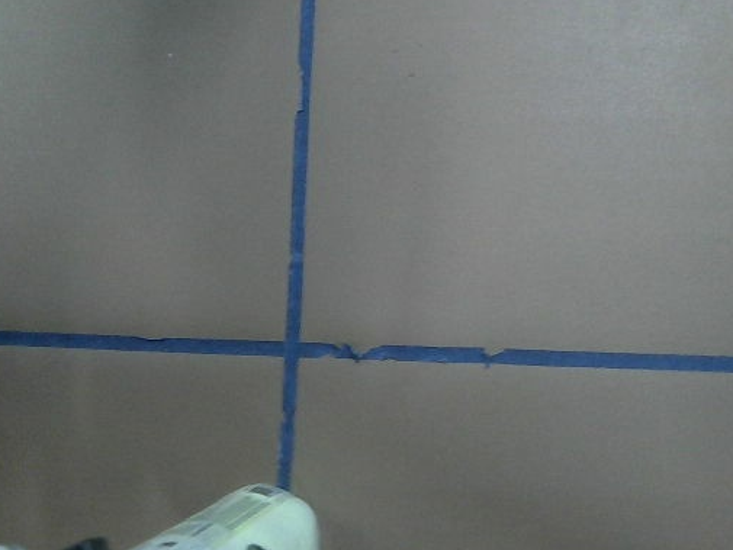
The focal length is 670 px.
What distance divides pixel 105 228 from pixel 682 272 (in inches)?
15.10

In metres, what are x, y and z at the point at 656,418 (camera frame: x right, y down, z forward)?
(0.178, 0.088, 0.400)

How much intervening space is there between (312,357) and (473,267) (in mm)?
120

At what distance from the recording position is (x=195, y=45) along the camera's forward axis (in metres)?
0.481

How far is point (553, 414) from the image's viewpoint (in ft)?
1.347

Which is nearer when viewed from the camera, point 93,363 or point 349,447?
point 349,447

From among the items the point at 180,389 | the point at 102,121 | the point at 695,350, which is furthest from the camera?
the point at 102,121

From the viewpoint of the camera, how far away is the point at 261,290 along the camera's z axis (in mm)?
451

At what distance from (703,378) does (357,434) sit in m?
0.217

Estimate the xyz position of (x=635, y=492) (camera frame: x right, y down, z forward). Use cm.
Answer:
(16.3, 13.3, 39.7)

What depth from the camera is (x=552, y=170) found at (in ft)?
1.412

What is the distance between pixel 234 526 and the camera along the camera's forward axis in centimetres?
33.4

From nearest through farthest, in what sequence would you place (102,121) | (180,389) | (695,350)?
(695,350), (180,389), (102,121)

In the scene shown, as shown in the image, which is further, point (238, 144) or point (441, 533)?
point (238, 144)

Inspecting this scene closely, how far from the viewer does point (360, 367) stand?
43.4 cm

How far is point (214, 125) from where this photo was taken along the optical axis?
0.471m

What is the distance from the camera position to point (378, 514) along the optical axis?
0.420 meters

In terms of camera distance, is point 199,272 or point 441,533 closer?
point 441,533

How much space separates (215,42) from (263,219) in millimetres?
132

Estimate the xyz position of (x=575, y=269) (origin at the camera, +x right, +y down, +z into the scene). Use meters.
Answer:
(0.133, -0.004, 0.420)

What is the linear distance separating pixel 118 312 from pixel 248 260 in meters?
0.097

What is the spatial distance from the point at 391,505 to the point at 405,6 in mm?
331

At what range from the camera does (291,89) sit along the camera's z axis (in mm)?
466
